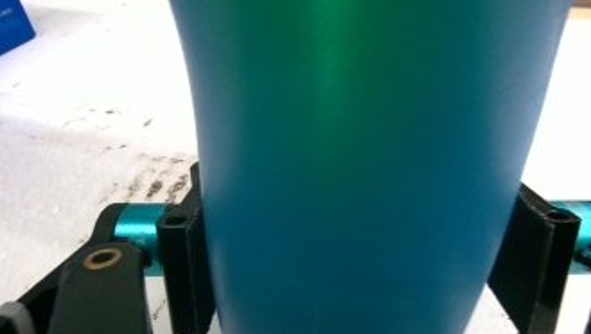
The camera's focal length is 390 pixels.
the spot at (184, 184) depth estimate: 0.20 m
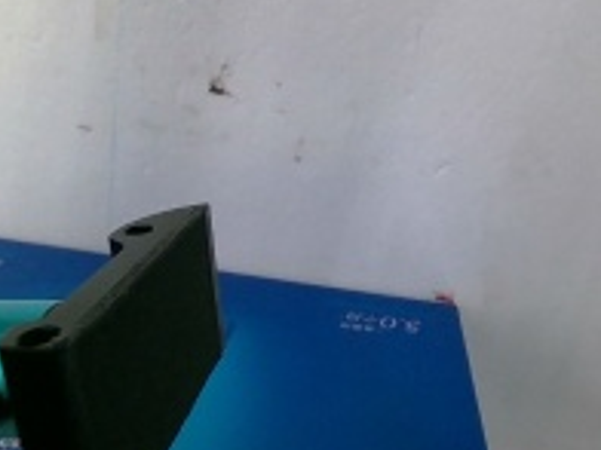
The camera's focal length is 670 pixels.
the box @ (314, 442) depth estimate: 0.20 m
